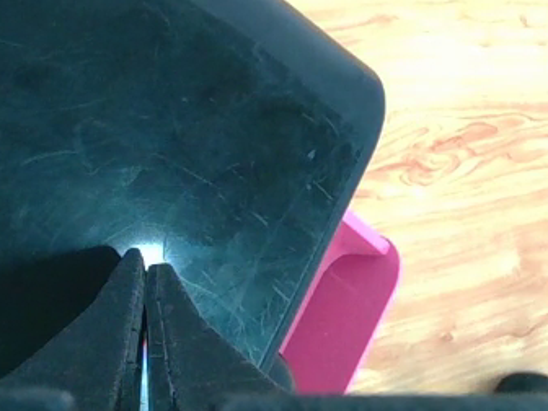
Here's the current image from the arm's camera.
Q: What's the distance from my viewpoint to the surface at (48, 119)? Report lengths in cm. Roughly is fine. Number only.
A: 14
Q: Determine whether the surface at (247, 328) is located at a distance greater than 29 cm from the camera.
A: No.
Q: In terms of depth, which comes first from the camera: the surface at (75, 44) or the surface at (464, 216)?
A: surface at (75, 44)
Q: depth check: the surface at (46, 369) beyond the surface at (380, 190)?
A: No.
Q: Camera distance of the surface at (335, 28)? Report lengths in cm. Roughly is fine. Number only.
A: 41
